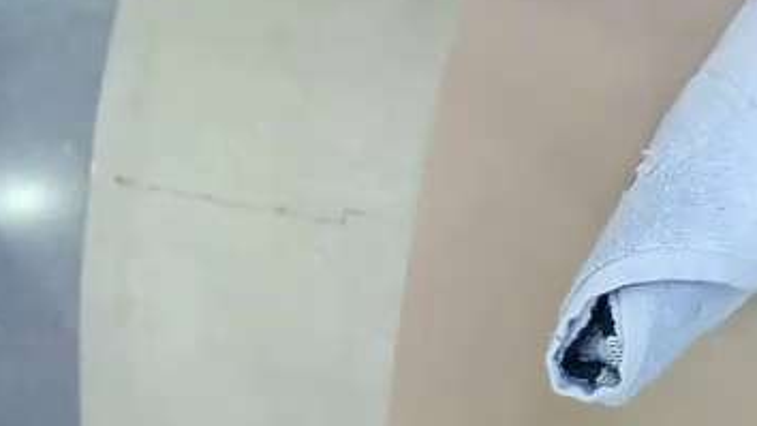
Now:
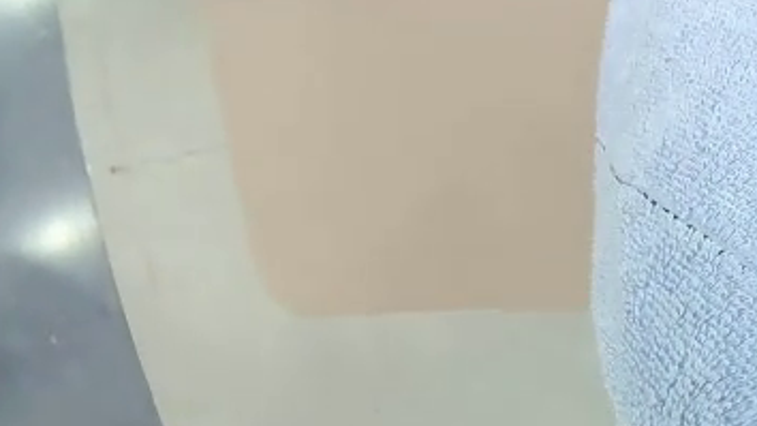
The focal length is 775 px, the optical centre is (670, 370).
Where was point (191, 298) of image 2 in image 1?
[158, 350]
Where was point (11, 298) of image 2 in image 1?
out of view
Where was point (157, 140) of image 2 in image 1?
[177, 167]
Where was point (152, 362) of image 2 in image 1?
[94, 399]
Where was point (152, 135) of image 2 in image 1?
[174, 161]
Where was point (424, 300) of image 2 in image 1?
out of view
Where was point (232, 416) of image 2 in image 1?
out of view
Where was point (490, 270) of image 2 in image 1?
out of view
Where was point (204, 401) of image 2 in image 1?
out of view
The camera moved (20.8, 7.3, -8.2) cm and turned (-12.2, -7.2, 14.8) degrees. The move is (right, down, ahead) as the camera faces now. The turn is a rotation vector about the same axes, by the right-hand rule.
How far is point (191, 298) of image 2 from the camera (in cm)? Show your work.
In image 1: (158, 350)
Lens distortion: too large to triangulate
Estimated depth ≈ 151.4 cm
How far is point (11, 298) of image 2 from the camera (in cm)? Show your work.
In image 1: out of view, so can't triangulate
Estimated depth ≈ 154.9 cm
